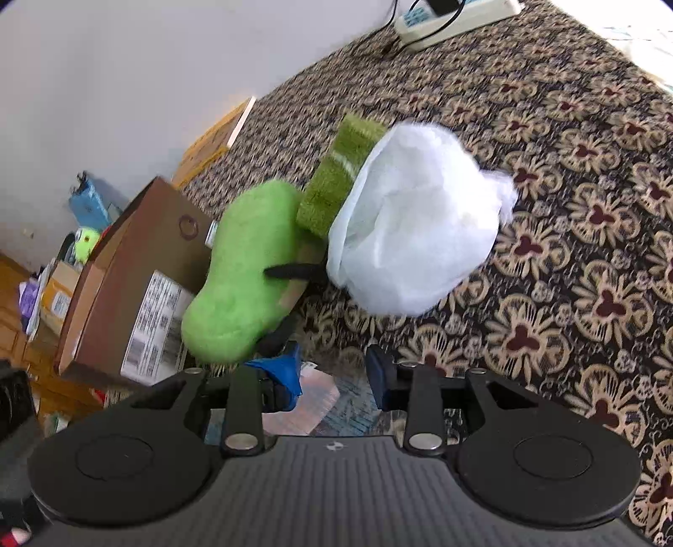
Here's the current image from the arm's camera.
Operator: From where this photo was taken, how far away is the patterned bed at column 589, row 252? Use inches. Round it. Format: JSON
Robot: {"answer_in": 5}
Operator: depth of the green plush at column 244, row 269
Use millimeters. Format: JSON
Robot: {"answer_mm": 180}
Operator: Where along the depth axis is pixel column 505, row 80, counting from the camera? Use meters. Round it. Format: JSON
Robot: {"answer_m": 0.21}
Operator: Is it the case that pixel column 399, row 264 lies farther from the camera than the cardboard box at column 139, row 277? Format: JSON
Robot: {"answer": false}
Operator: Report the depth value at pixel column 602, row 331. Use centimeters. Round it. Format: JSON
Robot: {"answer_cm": 10}
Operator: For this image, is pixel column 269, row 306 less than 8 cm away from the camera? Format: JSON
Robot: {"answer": false}
